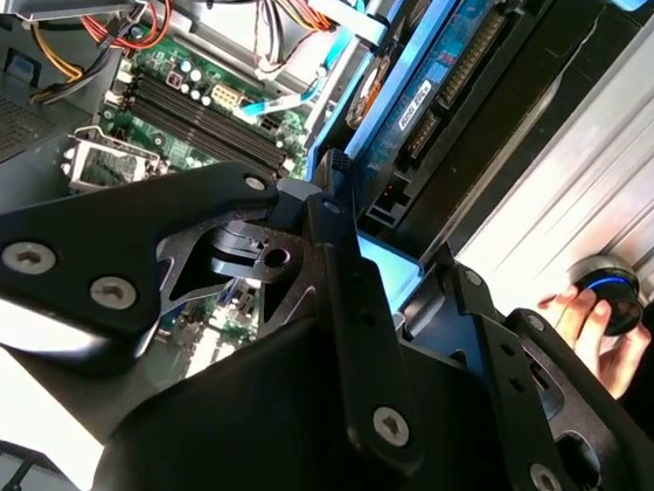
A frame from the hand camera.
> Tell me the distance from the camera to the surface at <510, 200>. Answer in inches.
approx. 16.5in
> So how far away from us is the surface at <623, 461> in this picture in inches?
approx. 3.4in
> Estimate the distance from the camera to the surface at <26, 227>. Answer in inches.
approx. 2.8in
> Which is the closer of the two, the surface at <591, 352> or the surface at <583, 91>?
the surface at <583, 91>
